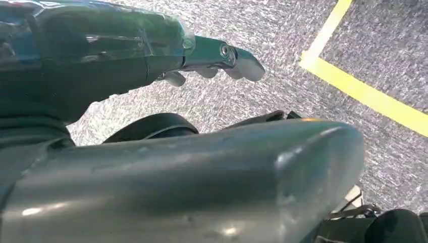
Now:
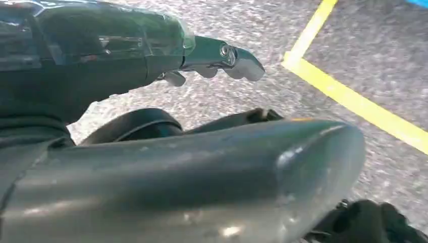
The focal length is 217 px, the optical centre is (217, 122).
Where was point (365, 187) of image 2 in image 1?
[394, 193]
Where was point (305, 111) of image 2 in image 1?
[324, 112]
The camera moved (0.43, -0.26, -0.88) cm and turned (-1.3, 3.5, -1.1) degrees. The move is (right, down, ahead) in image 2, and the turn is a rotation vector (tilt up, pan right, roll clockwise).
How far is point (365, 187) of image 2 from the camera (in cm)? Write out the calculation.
Match in image 1: (394, 193)
Lens distortion: small
With the camera's turn undone = (394, 193) rotated by (1.3, -3.5, 1.1) degrees = (371, 188)
Shift in x = 371 - 365 = 6 px, too small to triangulate
Estimated depth ≈ 39.7 cm
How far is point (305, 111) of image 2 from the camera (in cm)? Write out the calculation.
Match in image 1: (324, 112)
Lens distortion: small
With the camera's turn undone = (324, 112) rotated by (1.3, -3.5, 1.1) degrees = (308, 109)
Shift in x = 308 - 305 = 3 px, too small to triangulate
Estimated depth ≈ 41.1 cm
